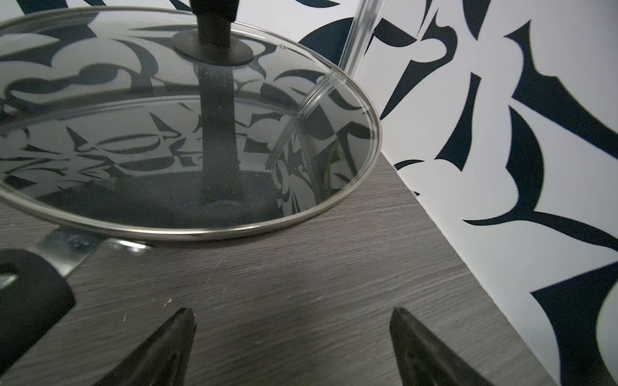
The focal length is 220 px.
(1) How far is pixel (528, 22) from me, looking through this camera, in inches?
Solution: 9.0 inches
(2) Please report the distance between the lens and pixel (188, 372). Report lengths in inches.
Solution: 5.2 inches
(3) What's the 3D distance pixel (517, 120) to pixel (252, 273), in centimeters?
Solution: 32.1 centimeters
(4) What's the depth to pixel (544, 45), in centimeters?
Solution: 21.8 centimeters
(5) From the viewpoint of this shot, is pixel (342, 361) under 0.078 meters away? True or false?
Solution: false
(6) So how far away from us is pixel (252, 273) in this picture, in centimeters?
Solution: 17.9 centimeters
